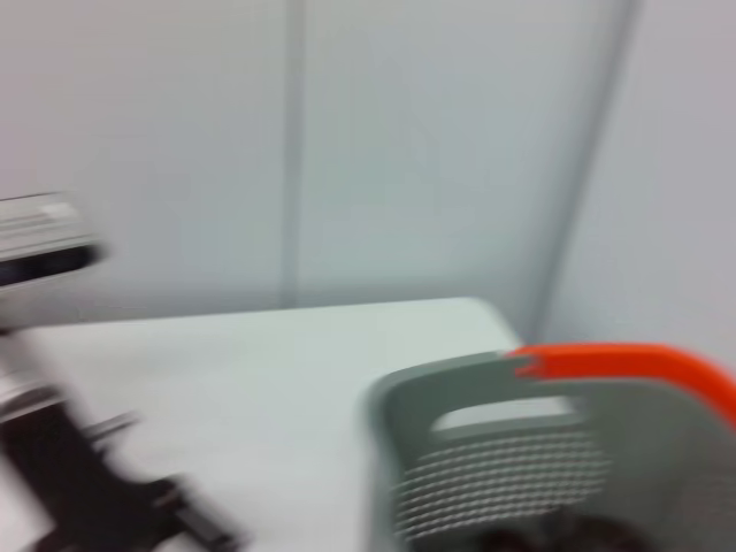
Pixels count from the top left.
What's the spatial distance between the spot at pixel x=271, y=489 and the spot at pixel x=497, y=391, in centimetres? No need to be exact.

22 centimetres.

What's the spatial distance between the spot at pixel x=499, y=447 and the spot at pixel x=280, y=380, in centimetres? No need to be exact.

26 centimetres.

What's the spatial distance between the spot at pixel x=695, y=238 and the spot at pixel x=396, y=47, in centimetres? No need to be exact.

33 centimetres.

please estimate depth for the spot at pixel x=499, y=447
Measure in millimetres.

477 millimetres.

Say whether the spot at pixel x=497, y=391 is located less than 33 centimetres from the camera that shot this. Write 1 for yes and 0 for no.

0

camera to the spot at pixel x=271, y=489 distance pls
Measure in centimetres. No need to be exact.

56 centimetres.

